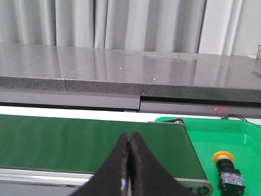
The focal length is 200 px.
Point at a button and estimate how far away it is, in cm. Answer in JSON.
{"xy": [228, 170], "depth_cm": 34.9}
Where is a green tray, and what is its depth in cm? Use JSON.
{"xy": [240, 141], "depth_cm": 48.4}
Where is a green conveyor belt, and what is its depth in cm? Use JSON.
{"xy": [81, 143], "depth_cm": 33.8}
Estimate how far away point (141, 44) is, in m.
1.13
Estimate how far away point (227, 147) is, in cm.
45.9
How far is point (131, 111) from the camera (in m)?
0.62
